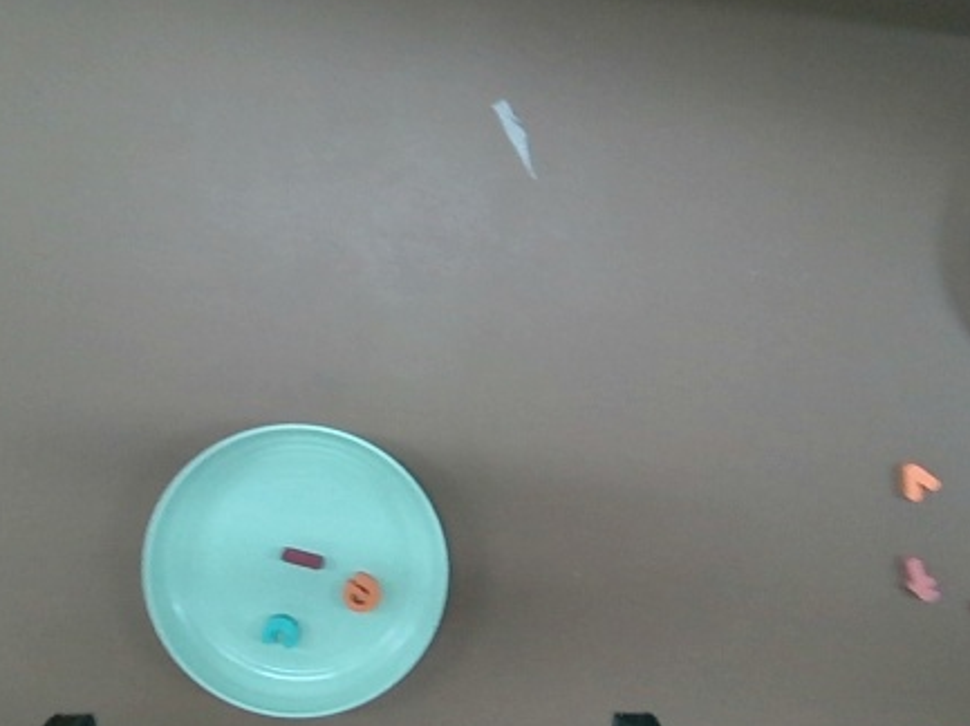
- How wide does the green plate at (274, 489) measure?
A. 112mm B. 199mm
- B
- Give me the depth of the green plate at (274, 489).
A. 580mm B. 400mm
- A
